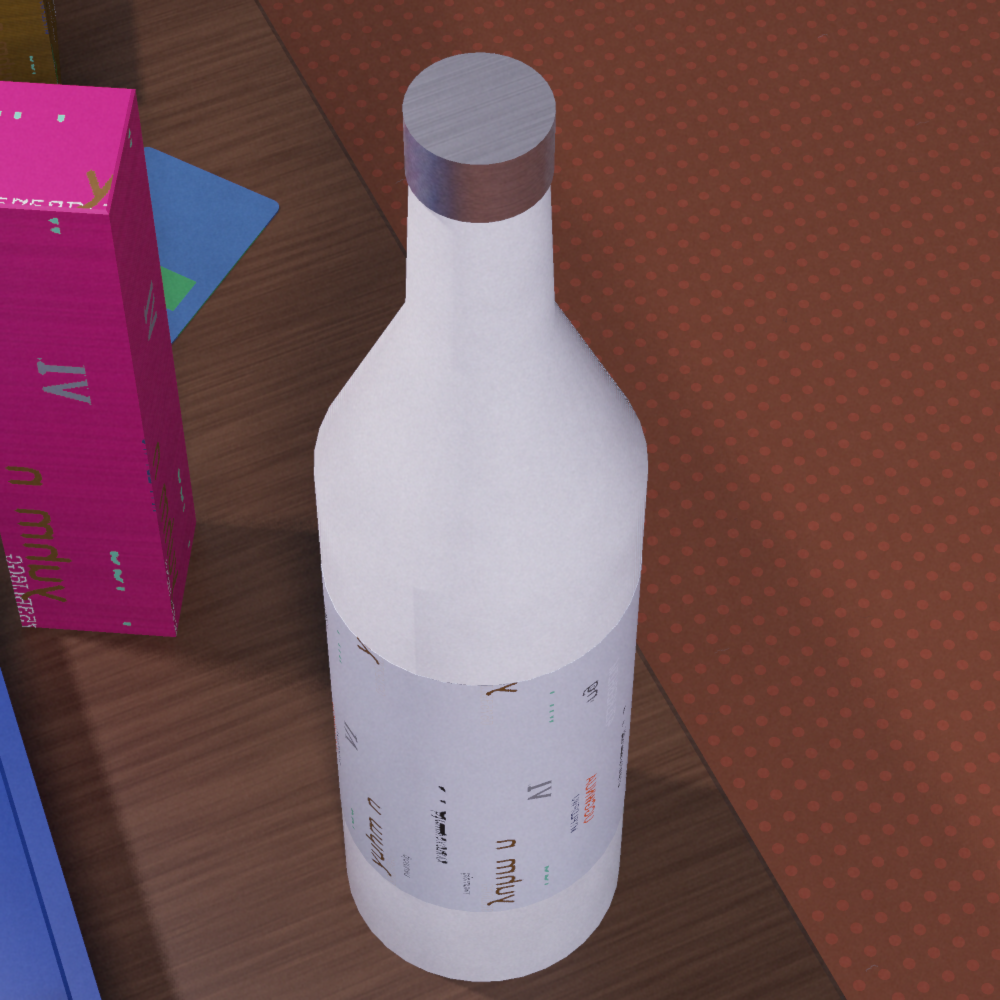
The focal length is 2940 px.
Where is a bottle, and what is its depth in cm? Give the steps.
Position in the image: (481, 561)
Endpoints: (318, 517), (644, 517)
Size in pixels = 644 − 318 = 326 px
True size ≈ 7.4 cm
Depth = focal length × true size ÷ size in pixels = 2940 × 7.4 ÷ 326 = 66.7 cm
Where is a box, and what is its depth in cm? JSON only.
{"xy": [87, 371], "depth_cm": 76.1}
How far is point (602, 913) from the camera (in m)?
0.805
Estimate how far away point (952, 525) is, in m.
1.798
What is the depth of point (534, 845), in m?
0.740
